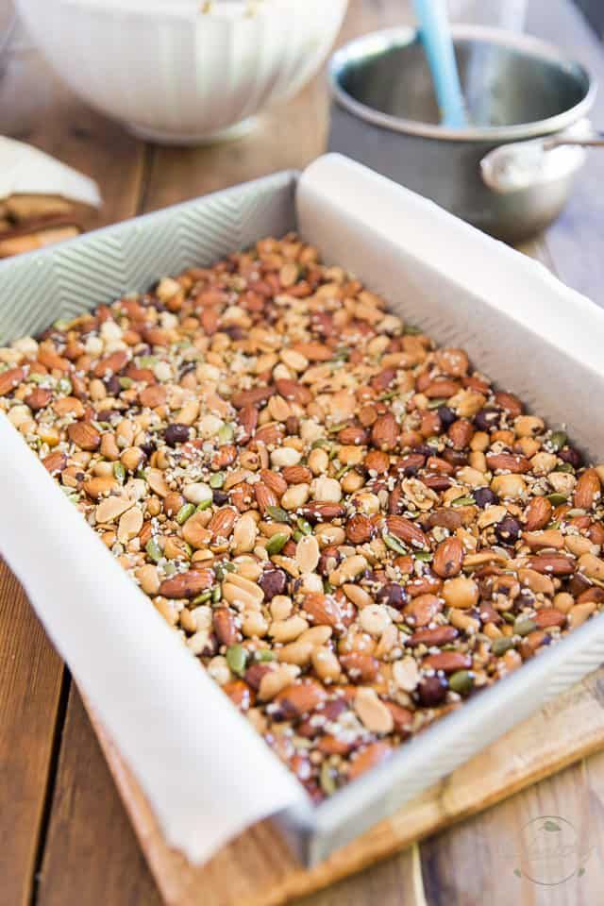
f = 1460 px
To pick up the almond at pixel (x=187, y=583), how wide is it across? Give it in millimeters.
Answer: 11 mm
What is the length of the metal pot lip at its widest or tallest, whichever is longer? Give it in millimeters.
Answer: 153 mm
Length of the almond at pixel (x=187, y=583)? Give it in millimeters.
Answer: 24 mm
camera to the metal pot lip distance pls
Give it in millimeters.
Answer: 789 mm
